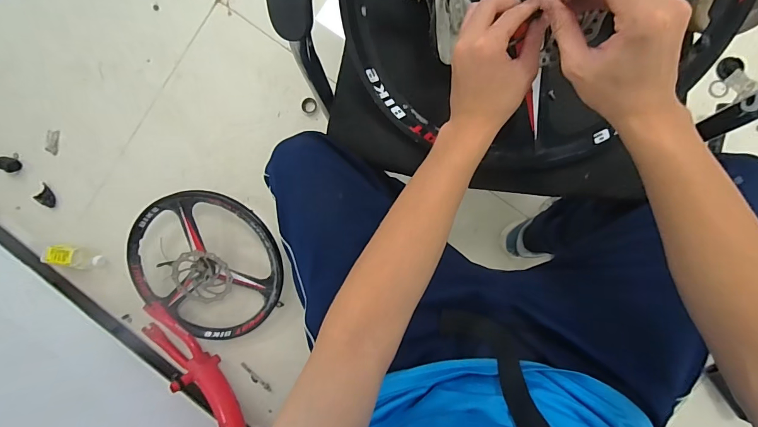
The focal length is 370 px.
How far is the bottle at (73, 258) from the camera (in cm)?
106.5
